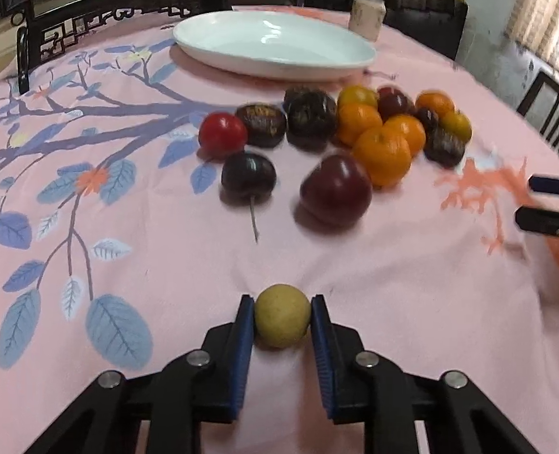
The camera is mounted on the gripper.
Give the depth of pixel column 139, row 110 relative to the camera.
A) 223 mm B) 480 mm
A
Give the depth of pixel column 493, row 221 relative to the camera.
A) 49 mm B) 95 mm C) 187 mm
C
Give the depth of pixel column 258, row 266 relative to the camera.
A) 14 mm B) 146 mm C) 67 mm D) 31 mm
B
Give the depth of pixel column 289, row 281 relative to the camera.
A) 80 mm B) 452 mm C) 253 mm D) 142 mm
D
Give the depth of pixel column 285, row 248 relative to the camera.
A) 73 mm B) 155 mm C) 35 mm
B
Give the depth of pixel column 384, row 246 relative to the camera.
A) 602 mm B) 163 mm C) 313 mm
B
